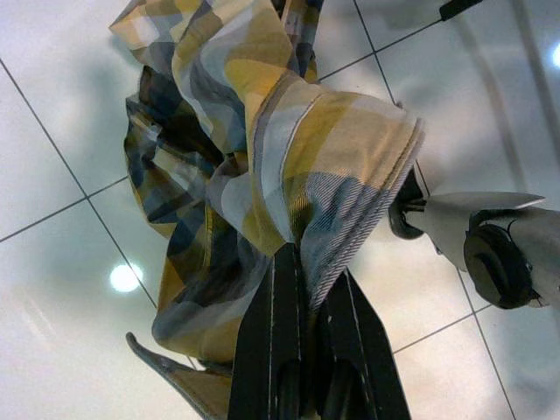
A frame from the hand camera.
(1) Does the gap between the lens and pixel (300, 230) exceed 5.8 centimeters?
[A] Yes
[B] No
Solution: A
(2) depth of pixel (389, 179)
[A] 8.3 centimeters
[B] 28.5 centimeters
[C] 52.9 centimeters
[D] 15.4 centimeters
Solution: A
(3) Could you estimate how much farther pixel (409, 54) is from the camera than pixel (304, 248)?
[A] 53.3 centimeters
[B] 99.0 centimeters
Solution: A
